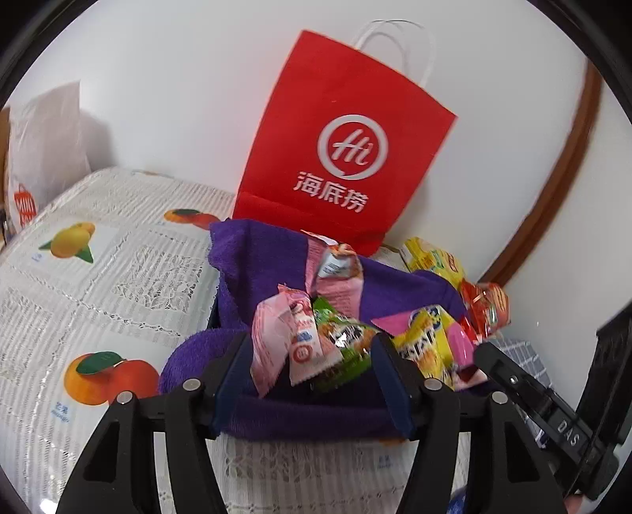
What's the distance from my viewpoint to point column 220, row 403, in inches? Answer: 2.7in, roughly.
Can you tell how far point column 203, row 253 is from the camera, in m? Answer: Its depth is about 0.246m.
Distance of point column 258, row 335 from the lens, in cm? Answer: Around 15.1cm.
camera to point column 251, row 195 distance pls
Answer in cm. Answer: It's about 29.2cm away.
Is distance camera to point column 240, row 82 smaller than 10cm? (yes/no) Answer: No.
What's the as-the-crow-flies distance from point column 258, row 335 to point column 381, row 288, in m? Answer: My estimate is 0.216m.
